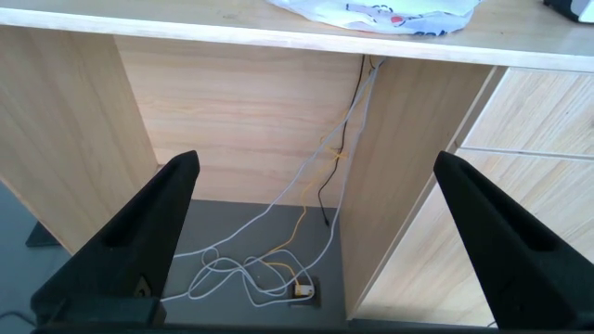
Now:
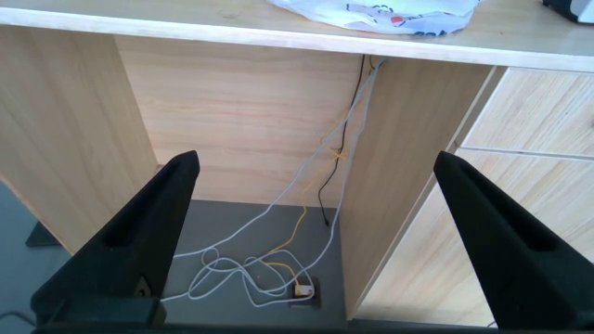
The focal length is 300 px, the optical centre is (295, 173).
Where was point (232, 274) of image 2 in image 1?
[232, 274]
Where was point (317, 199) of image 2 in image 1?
[317, 198]
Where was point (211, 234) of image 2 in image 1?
[211, 234]
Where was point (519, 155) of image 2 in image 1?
[519, 155]
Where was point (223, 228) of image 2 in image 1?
[223, 228]
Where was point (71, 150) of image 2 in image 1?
[71, 150]
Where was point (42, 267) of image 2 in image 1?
[42, 267]
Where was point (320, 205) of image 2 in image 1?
[320, 205]
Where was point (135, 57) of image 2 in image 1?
[134, 56]
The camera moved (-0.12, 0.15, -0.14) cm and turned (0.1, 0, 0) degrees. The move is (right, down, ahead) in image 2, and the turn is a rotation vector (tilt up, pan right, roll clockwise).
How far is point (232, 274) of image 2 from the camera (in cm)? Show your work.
Same point in image 1: (232, 274)
Lens distortion: small
Corrected for the turn = (232, 274) rotated by (-0.1, 0, 0) degrees = (232, 275)
Disparity in y = 275 - 274 = 1 px, too small to triangulate
Depth by eye ≈ 116.9 cm
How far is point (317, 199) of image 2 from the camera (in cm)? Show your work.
Same point in image 1: (317, 198)
Lens distortion: small
Corrected for the turn = (317, 198) rotated by (-0.1, 0, 0) degrees = (317, 199)
Disparity in x = 317 - 317 = 0 px, too small to triangulate
Depth by eye ≈ 130.8 cm
